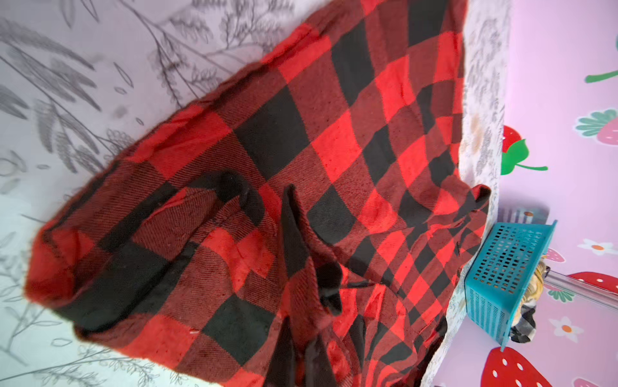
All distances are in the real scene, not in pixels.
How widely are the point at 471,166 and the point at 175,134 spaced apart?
44.1 centimetres

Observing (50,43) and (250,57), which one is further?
(250,57)

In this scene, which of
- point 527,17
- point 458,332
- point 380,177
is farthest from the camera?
point 458,332

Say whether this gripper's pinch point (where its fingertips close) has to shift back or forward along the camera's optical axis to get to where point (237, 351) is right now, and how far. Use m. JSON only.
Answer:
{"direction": "forward", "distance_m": 0.052}

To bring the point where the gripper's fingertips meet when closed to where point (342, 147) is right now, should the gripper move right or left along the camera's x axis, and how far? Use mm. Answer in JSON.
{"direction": "right", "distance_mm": 32}

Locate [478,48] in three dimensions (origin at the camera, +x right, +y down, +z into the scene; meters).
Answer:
(0.224, -0.181, 0.273)

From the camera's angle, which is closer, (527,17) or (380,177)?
(380,177)

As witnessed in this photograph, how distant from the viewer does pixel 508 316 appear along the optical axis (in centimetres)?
46.7

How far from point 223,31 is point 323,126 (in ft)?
0.24

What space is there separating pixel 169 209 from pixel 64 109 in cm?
5.2

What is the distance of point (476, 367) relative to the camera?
25.64 inches

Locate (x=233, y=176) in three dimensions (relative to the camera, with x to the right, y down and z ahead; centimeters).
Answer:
(-3.7, -1.3, 12.0)

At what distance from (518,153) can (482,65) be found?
0.30 metres

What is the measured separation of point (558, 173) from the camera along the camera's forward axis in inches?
17.93

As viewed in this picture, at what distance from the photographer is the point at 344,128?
160 mm

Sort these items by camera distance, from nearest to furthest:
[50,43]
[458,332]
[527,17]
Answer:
[50,43] → [527,17] → [458,332]

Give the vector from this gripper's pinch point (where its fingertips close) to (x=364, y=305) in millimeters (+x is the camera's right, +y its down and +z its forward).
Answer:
(65, 47, 127)

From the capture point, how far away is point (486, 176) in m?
0.44

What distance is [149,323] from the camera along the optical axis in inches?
4.32

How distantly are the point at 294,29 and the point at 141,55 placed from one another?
0.272ft

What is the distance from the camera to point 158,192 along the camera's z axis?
4.16 inches

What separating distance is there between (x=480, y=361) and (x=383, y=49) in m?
0.88

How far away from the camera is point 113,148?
0.10 metres

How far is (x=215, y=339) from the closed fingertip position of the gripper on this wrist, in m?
0.07

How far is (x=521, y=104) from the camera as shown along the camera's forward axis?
394 millimetres

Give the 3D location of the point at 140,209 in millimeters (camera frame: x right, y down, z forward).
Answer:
(-77, 3, 103)

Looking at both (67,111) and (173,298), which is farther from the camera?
(173,298)
